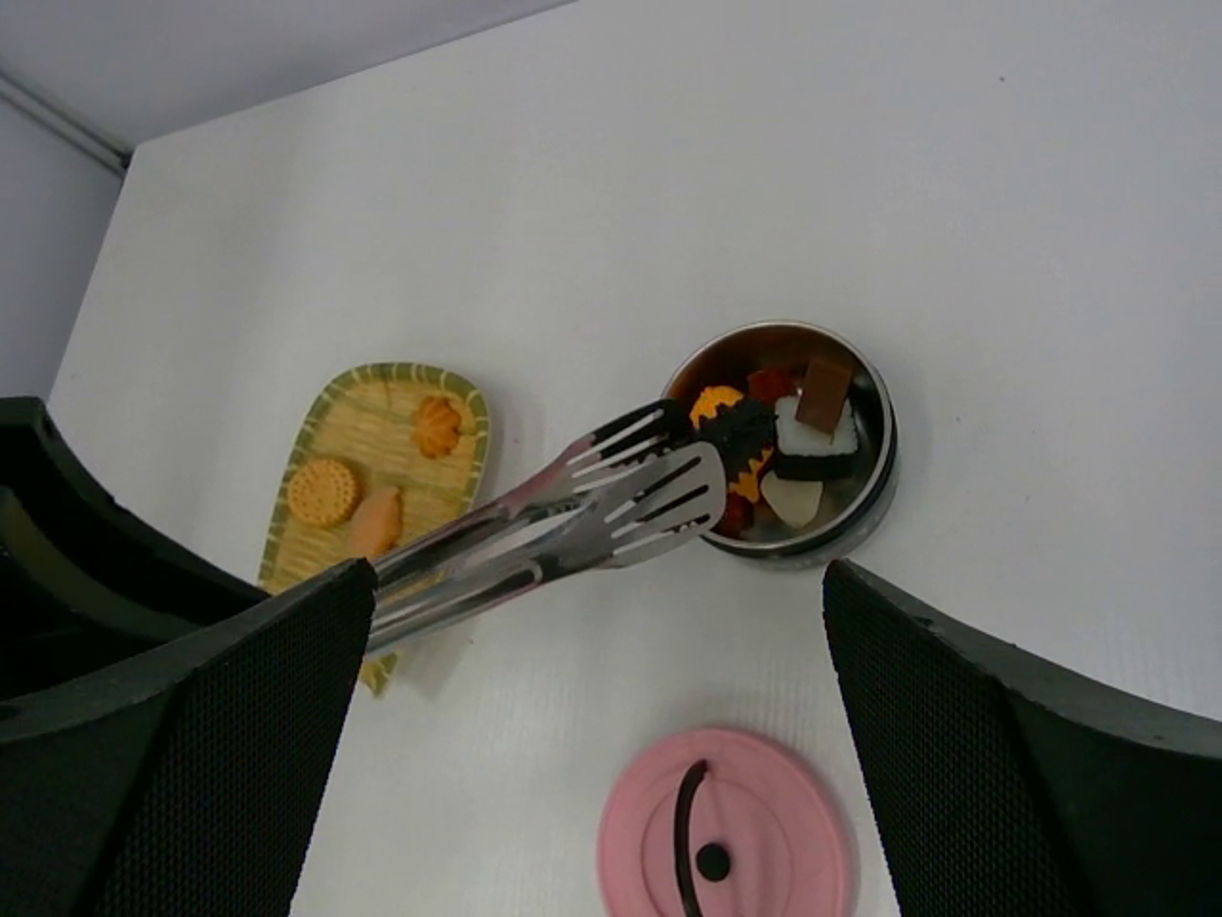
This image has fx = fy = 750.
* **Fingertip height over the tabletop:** 26.6 cm.
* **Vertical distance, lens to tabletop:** 39.8 cm.
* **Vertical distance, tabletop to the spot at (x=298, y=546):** 2.5 cm.
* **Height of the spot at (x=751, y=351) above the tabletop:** 4.8 cm.
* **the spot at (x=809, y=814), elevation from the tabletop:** 1.6 cm.
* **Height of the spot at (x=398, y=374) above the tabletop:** 3.2 cm.
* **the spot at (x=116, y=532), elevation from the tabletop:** 25.7 cm.
